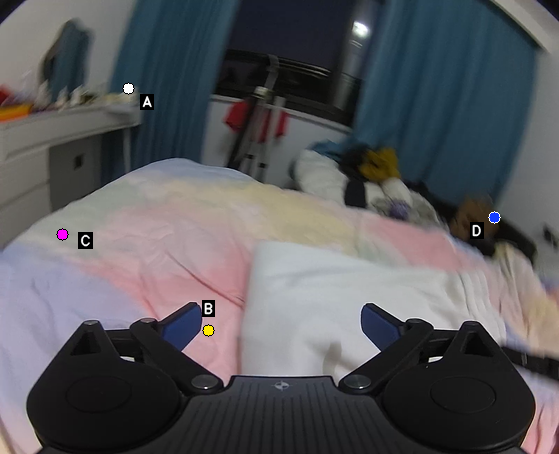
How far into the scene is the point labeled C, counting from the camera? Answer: 0.32 m
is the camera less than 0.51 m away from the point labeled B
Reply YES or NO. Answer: YES
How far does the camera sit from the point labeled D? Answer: 1.36 m
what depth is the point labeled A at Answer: 1.44 m
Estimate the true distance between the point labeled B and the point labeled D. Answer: 1.92 m
